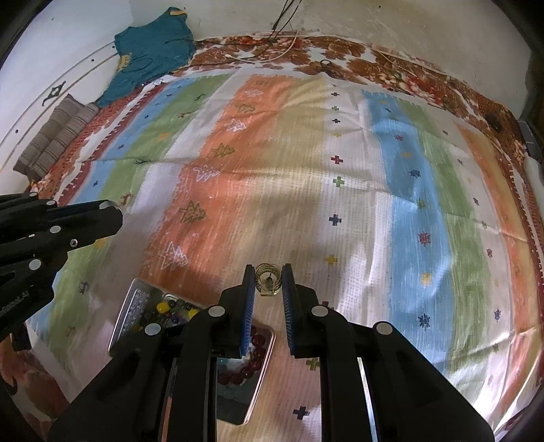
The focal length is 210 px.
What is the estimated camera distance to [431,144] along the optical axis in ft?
1.131

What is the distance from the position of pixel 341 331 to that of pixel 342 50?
34.35 inches

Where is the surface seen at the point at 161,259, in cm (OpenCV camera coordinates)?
(-14.1, 4.7, 23.7)

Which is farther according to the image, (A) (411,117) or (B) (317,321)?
(A) (411,117)

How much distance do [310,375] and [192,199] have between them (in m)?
0.270

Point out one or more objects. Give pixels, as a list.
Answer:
- gold wire ring (269, 279)

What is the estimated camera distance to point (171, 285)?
0.226 m

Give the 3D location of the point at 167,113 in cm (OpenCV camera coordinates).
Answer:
(-25.4, -26.7, 41.3)

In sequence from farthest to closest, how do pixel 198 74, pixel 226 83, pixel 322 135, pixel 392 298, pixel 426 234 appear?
1. pixel 198 74
2. pixel 226 83
3. pixel 322 135
4. pixel 426 234
5. pixel 392 298

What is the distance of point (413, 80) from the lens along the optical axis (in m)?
0.487

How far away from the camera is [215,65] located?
1.851 ft

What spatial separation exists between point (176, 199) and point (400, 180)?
350mm

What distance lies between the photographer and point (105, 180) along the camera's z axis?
0.316m

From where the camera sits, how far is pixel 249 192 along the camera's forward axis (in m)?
0.287

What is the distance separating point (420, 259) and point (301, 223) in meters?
0.173

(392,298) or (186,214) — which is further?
(186,214)

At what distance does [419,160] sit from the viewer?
31.0cm

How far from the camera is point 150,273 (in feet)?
0.741
